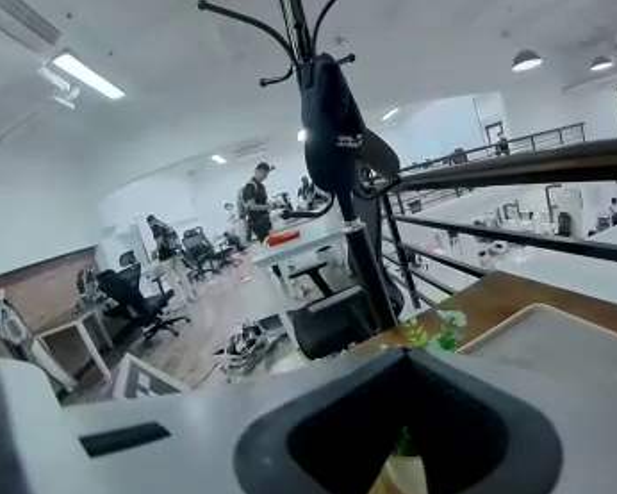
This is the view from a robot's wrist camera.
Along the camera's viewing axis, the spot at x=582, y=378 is 0.209m out.
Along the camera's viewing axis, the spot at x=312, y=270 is 1.669m out.
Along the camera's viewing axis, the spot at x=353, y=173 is 0.541m out.
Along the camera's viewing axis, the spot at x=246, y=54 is 3.383m out.
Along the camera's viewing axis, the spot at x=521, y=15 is 2.399m out.
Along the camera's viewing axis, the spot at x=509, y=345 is 0.333m out.
